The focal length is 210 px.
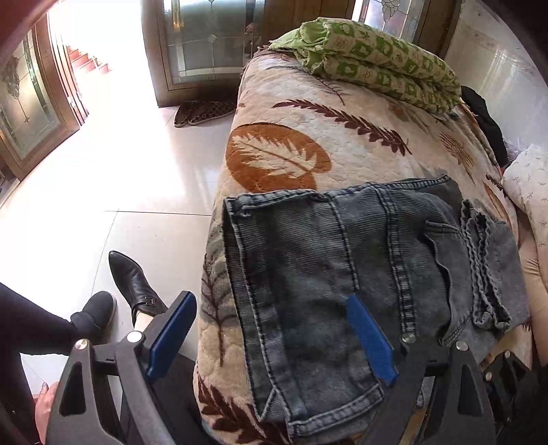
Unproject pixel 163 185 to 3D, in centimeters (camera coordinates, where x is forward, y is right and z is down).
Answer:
(69.4, -39.7, -18.4)

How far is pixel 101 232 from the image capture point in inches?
22.95

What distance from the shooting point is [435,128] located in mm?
325

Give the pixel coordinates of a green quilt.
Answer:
(380, 61)

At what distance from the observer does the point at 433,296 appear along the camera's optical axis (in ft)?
0.394

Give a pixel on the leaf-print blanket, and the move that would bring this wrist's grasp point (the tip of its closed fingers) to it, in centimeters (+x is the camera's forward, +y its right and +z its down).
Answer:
[281, 154], offset (8.6, 1.2, -12.3)

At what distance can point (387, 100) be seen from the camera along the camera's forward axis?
32.4 centimetres

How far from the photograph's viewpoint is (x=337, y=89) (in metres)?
0.309

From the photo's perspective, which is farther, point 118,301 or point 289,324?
point 118,301

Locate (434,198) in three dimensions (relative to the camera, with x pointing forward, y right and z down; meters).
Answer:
(0.162, 0.164, -0.037)

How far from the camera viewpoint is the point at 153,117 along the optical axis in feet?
3.039

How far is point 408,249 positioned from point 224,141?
0.855 m

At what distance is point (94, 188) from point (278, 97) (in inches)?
34.67

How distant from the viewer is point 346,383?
100mm

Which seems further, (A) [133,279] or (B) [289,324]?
(A) [133,279]

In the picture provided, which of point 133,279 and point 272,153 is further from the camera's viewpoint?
point 133,279

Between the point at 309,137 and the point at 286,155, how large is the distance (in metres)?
0.046

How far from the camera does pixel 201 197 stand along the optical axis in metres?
0.680

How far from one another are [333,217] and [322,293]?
47 millimetres
